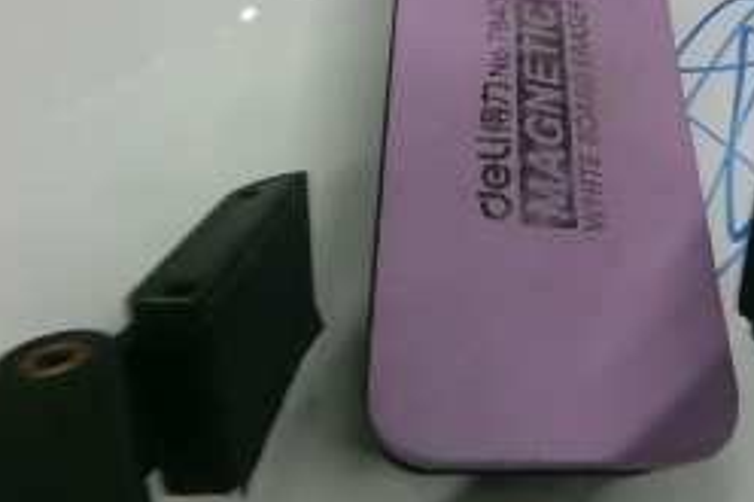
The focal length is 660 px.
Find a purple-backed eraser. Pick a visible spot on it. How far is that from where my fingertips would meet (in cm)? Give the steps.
Where the fingertips would meet: pixel (524, 239), depth ≈ 11.4 cm
Purple-backed eraser: pixel (551, 357), depth ≈ 8.0 cm
Ahead = object depth − fingertip depth = 8.0 − 11.4 = -3.4 cm
Right of the fingertips ≈ 0.1 cm
Down from the fingertips ≈ 1.2 cm
Straight-line distance = √(ahead² + right² + down²) = √((-3.4)² + 0.1² + 1.2²) = 3.6 cm
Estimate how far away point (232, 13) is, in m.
0.148
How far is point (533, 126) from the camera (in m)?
0.095
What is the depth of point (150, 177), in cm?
12.8
